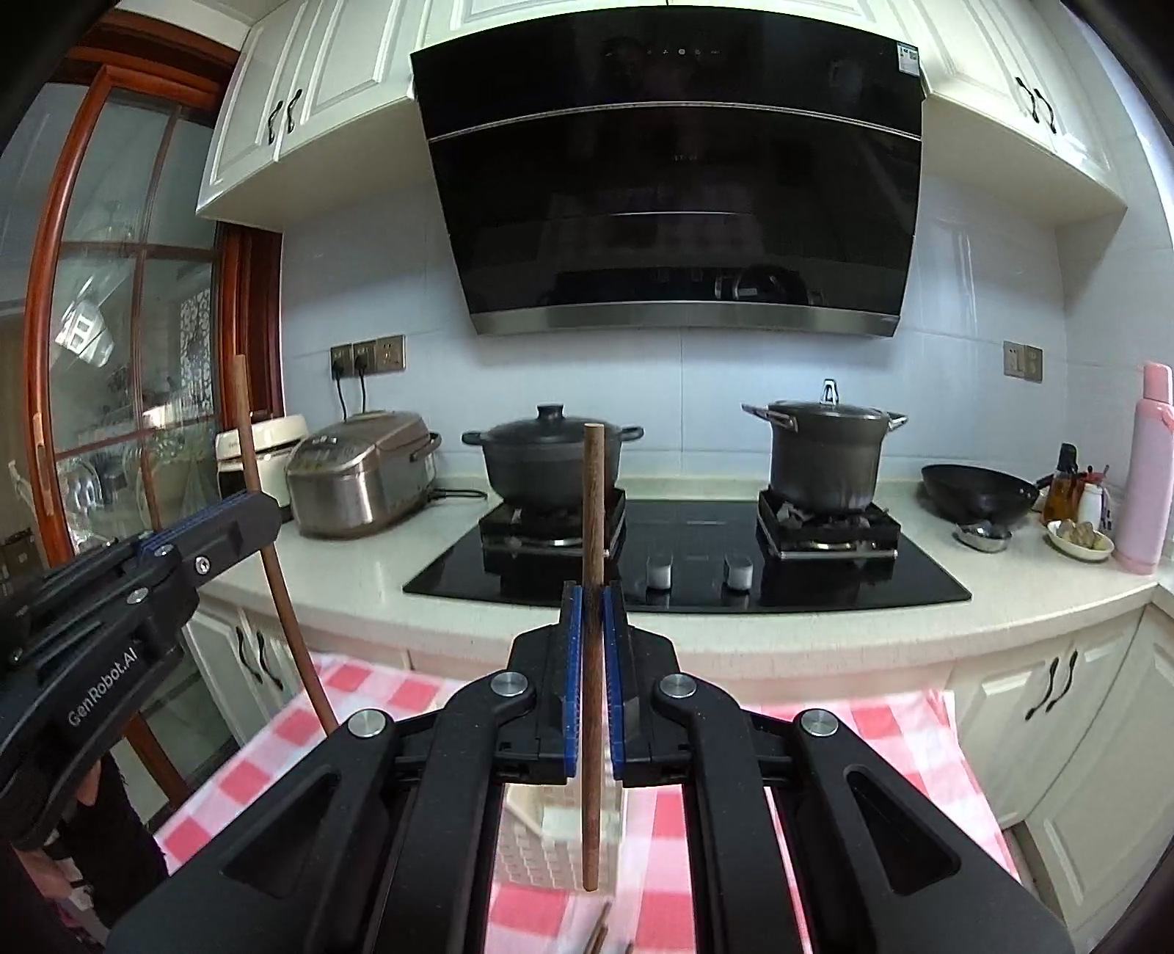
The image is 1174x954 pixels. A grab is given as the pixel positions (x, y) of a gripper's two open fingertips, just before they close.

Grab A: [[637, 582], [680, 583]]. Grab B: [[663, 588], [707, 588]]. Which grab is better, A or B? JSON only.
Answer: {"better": "A", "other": "finger_hits_object"}

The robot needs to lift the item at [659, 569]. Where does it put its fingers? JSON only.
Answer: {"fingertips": [[640, 583], [677, 583]]}

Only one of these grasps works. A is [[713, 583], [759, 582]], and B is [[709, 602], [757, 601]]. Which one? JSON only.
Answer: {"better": "A", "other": "misses"}

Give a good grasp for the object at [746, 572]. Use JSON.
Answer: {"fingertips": [[716, 582], [758, 585]]}

